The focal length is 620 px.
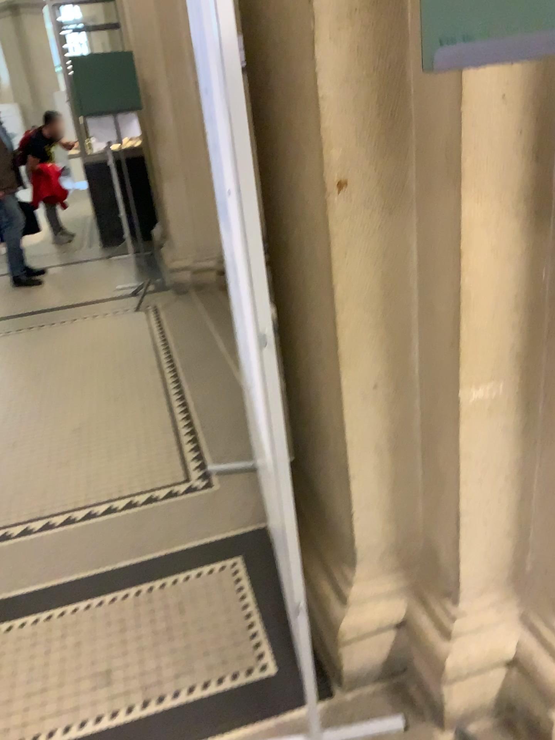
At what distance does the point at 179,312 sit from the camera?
184 inches

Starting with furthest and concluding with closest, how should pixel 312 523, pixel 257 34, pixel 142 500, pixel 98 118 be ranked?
pixel 98 118 → pixel 142 500 → pixel 312 523 → pixel 257 34

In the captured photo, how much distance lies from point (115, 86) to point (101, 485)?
3099 mm

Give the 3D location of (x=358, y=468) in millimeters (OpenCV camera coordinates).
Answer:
(189, 238, 1462)

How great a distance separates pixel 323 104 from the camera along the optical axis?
1.12 meters

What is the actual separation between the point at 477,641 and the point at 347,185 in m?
1.05

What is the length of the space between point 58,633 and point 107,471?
35.5 inches

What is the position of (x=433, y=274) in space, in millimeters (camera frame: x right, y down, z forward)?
(301, -181, 1198)

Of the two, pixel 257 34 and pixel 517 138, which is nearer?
pixel 517 138

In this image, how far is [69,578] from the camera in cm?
211

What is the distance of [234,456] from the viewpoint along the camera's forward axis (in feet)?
8.86

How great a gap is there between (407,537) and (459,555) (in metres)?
0.20

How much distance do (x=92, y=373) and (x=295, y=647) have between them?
257 cm

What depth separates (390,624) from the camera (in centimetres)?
156

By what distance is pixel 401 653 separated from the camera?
159 cm

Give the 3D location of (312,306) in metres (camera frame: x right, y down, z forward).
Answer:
(0.08, -0.14, 1.40)

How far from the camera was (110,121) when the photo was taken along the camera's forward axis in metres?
4.48

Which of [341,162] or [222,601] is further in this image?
[222,601]

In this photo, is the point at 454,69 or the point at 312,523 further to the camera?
the point at 312,523

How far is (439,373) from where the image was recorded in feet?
4.13

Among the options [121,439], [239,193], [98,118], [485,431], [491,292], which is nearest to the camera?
[239,193]

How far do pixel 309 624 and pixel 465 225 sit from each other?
1095 millimetres

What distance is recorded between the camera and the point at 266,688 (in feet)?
5.34
